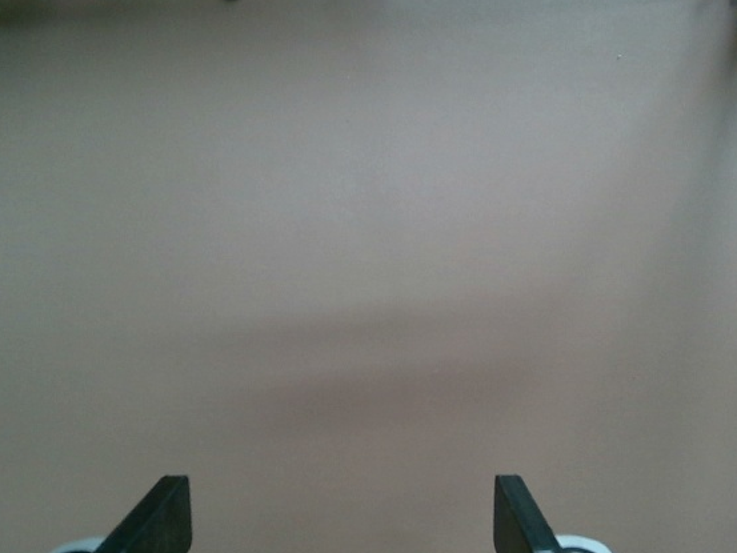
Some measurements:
[request] Find the distance between the spot at (349,535) and the camera. Measure in centimetres. Format: JSON
[reply] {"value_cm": 59}
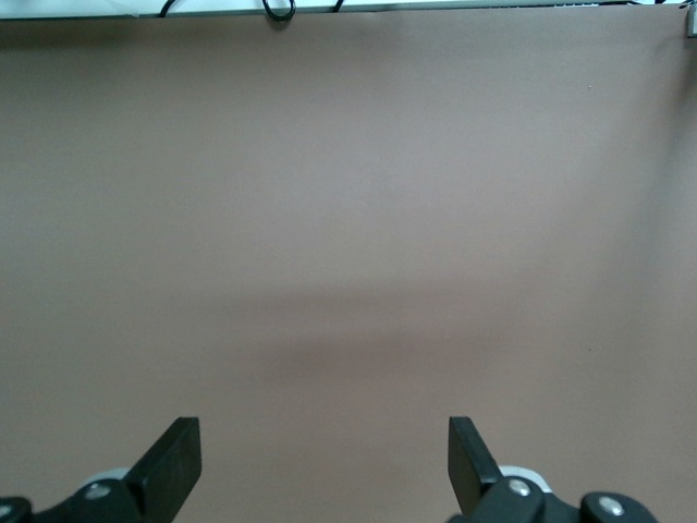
[request] Find the distance between the spot at (345,263) and the camera. Measure in centimetres. Format: JSON
[reply] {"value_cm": 58}
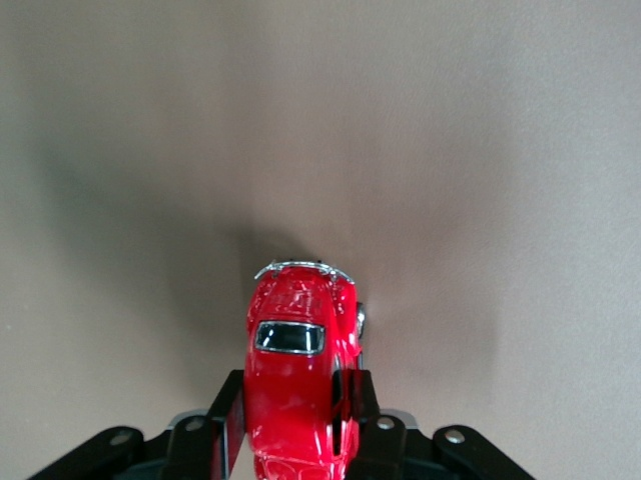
[request] Find the distance between the spot at (518,285) and the camera. Measure in centimetres. Format: JSON
[reply] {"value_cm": 14}
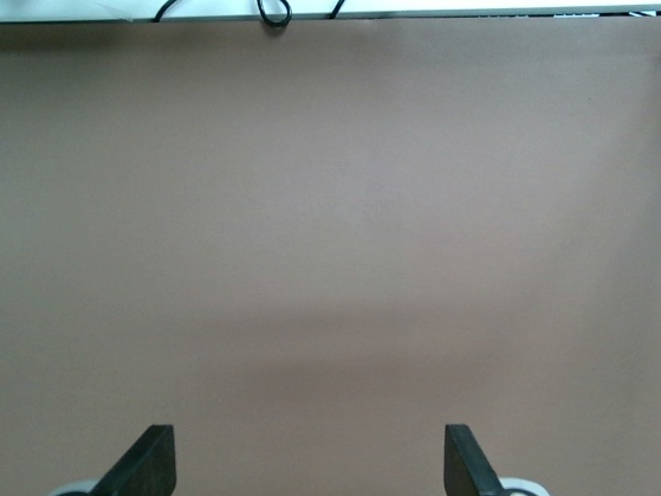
[request] Find the distance between the spot at (611,24) and the camera. Measure in centimetres. Format: JSON
[reply] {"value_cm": 60}
